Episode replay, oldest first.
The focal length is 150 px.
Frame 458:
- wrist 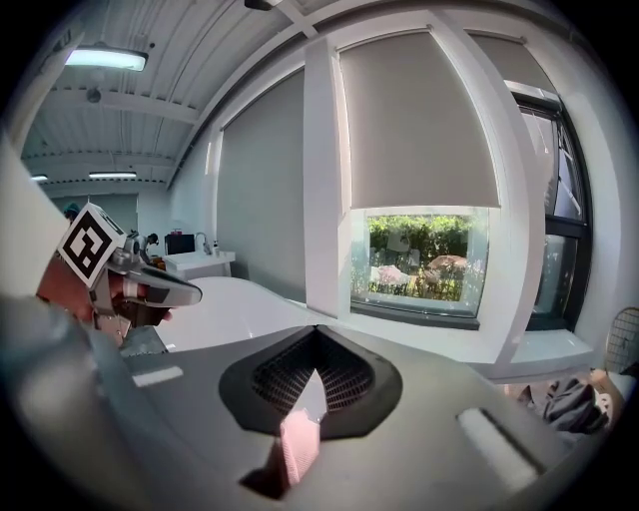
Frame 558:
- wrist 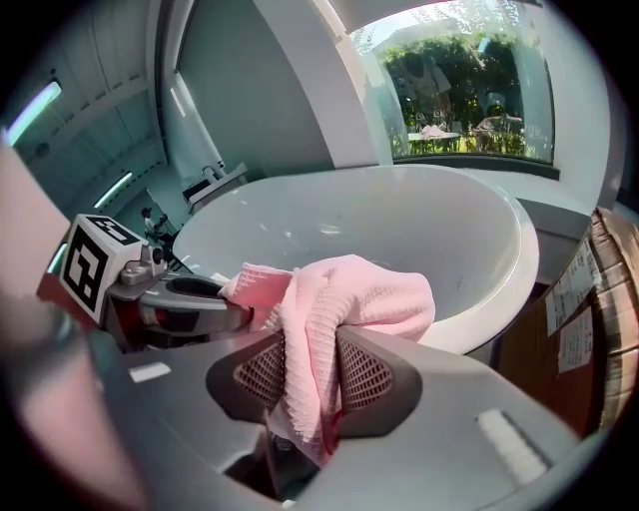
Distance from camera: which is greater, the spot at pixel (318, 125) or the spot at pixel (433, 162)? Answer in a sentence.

It's the spot at pixel (318, 125).

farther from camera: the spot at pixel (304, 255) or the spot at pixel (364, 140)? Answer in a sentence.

I think the spot at pixel (304, 255).

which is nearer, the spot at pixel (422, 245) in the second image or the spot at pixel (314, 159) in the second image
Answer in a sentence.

It looks like the spot at pixel (422, 245) in the second image is nearer.

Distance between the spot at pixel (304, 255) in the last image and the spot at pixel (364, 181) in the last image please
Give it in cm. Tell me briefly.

roughly 56.8 centimeters

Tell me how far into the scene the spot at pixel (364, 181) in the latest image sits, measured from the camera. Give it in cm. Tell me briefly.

Looks like 51.6 centimeters.

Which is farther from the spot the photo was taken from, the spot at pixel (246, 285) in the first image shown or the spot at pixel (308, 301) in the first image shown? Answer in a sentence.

I think the spot at pixel (246, 285) in the first image shown.

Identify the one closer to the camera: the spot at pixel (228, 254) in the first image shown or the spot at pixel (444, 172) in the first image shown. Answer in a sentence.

The spot at pixel (444, 172) in the first image shown sits closer.

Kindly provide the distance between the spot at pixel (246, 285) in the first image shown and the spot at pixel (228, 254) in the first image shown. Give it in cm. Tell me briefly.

Around 44.3 centimeters, point to point.

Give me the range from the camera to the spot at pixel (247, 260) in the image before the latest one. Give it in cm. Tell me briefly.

137.1 centimeters or so.

